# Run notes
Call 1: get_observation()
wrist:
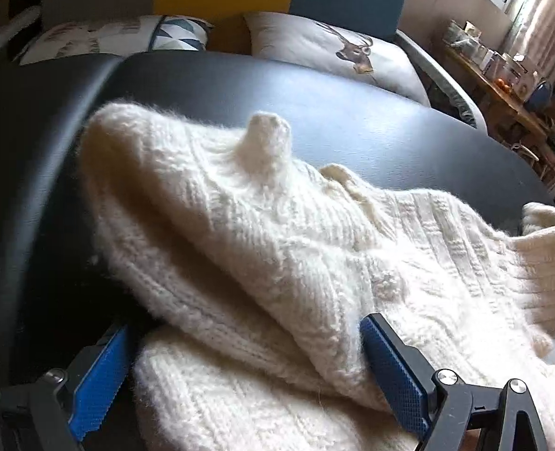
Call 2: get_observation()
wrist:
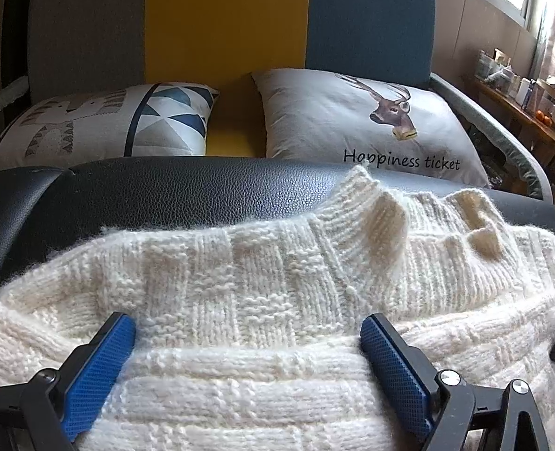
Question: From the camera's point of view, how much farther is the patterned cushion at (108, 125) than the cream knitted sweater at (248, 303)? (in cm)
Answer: 28.6

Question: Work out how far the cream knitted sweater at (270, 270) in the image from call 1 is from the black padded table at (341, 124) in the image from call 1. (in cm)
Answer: 21.8

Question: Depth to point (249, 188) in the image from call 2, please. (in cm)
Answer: 19.2

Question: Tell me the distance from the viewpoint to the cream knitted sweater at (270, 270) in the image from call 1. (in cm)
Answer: 9.5

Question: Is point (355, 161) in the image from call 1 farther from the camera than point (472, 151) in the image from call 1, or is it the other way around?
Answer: point (472, 151) in the image from call 1

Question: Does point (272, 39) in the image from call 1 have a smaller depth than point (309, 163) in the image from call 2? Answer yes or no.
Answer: No

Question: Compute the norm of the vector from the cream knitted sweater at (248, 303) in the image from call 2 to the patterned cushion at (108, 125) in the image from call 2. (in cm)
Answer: 44.0

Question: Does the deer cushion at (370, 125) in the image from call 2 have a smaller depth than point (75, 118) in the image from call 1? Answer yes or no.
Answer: No

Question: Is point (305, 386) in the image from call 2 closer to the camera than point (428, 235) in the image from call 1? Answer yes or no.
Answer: Yes

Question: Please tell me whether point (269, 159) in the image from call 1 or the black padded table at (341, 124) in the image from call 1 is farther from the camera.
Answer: black padded table at (341, 124) in the image from call 1

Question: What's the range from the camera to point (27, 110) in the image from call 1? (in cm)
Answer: 19.3

